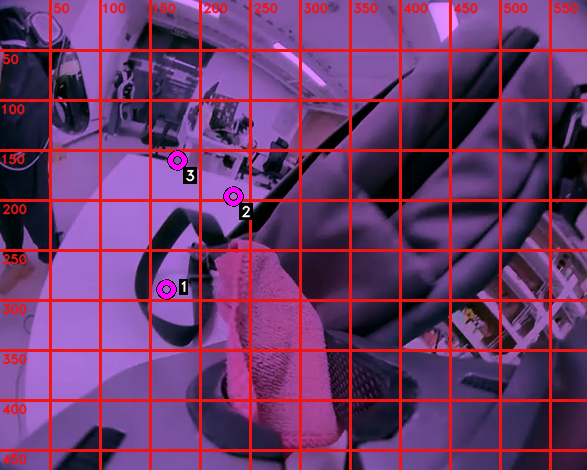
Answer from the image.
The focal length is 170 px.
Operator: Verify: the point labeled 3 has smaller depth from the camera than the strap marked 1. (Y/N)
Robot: N
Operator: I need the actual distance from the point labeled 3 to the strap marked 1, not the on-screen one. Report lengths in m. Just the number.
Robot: 2.880
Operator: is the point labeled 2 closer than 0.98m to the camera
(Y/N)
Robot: Y
